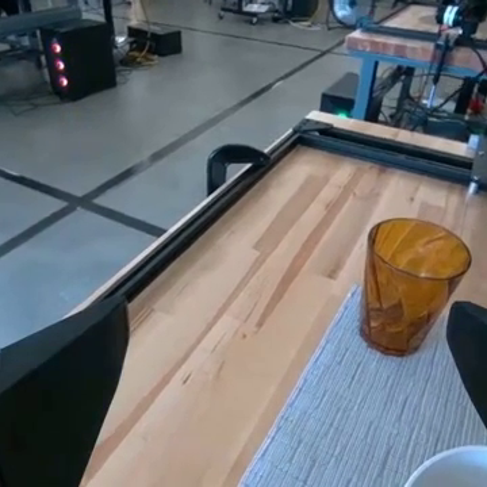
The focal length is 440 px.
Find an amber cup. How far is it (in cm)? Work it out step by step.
Location: (418, 259)
Opposite edges: (410, 352), (421, 221)
Size in pixels = √((421 - 410)² + (352 - 221)²) = 131 px
True size ≈ 13.1 cm
Depth = focal length · true size / size in pixels = 440 · 13.1 / 131 = 44.0 cm
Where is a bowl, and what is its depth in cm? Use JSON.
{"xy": [466, 466], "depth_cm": 29.6}
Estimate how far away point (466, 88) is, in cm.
281.2
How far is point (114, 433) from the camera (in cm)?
37.2
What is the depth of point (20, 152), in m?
2.717
